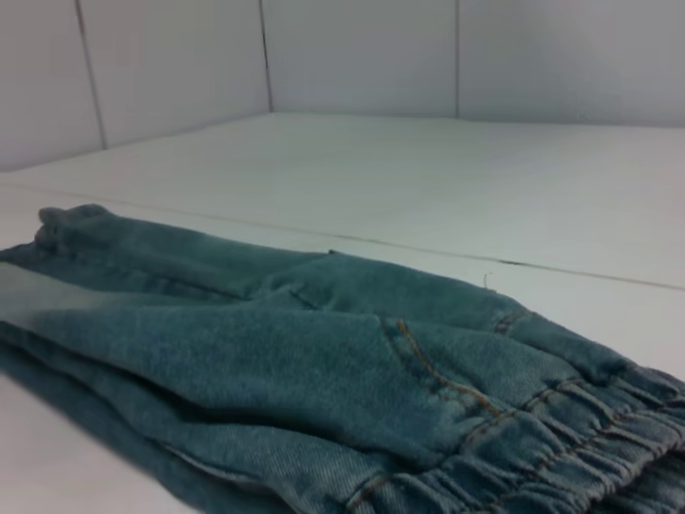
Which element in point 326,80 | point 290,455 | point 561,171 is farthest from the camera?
point 326,80

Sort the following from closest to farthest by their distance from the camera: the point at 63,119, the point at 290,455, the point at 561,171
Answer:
the point at 290,455
the point at 561,171
the point at 63,119

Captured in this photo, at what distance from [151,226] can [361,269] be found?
0.186 m

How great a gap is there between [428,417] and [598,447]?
0.204 feet

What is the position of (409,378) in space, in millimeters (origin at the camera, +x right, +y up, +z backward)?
(25, -50, -271)

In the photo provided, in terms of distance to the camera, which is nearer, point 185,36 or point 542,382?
point 542,382

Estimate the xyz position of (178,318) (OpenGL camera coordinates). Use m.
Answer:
(-0.083, -0.029, -0.315)

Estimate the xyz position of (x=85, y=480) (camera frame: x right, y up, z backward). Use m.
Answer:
(-0.106, -0.089, -0.263)

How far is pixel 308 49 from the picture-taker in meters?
1.143

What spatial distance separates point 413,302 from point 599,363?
95mm

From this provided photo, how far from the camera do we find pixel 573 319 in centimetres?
37.0

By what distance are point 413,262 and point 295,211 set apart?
7.31 inches

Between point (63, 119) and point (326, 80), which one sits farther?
point (326, 80)

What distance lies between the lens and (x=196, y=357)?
0.969 ft

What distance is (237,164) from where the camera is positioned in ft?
2.756

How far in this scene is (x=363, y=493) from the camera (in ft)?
0.745

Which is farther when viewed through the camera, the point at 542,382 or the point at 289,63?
the point at 289,63

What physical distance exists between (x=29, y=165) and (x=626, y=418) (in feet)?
2.810

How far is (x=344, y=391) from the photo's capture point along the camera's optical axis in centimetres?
27.0

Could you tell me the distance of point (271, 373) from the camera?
284 mm

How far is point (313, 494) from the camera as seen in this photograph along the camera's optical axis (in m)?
0.231

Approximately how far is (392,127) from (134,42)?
16.07 inches

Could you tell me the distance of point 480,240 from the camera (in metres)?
0.514
